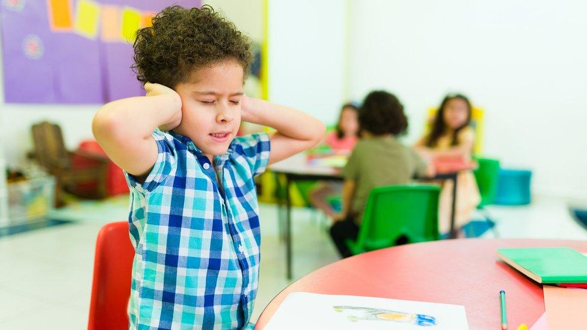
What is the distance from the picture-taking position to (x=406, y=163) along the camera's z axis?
242 centimetres

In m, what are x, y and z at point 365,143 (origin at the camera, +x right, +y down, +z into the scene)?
(0.34, -0.10, 2.40)

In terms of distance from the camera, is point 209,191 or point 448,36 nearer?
point 209,191

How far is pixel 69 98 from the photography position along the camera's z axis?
4.81m

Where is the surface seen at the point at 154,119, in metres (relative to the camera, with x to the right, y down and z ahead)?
(-0.23, -0.08, 0.85)

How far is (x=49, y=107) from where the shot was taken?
470 centimetres

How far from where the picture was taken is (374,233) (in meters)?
2.09

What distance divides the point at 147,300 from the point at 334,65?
477cm

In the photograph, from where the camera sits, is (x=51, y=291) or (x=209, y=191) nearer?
(x=209, y=191)

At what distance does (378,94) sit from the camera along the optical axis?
2.51m

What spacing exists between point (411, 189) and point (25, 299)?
6.29 feet

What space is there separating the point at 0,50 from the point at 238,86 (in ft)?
13.0

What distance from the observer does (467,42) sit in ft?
17.0

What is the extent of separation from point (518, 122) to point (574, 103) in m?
0.51

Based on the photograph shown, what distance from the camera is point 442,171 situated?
2.76 metres

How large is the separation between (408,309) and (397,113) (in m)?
1.77

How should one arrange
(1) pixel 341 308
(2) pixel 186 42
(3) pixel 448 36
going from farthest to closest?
(3) pixel 448 36 > (2) pixel 186 42 > (1) pixel 341 308

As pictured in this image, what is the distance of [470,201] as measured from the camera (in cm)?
329

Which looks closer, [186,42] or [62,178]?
[186,42]

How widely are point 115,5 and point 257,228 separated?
446 cm

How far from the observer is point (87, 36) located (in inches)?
189

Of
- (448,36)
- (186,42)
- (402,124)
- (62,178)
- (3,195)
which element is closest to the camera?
(186,42)

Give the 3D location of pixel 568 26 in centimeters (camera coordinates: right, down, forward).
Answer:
(255, -128, 469)
